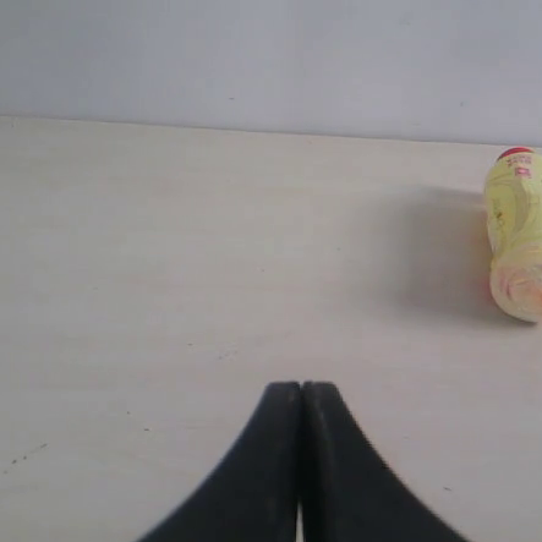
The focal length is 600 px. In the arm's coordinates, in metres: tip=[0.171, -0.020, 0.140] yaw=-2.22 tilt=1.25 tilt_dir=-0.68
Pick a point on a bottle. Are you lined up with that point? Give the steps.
Bottle: at (532, 234)
Going straight down, the gripper lands: below the image
Offset right in the image ≈ 0.158 m
Offset up in the image ≈ 0.243 m
Image right, in the arm's axes = (cos(yaw), sin(yaw)) = (cos(-2.22), sin(-2.22)) = (-0.605, -0.797)
Image up, in the arm's axes = (-sin(yaw), cos(yaw)) = (0.797, -0.605)
Move = offset right · image right + offset up · image up = 0.158 · (-0.605, -0.797) + 0.243 · (0.797, -0.605) = (0.098, -0.273) m
Goal = tip + move = (0.171, -0.020) + (0.098, -0.273) = (0.269, -0.293) m
Distance to move = √(0.098² + (-0.273)²) = 0.290 m
Lined up (within 0.02 m)? 0.290 ≥ 0.02, so no
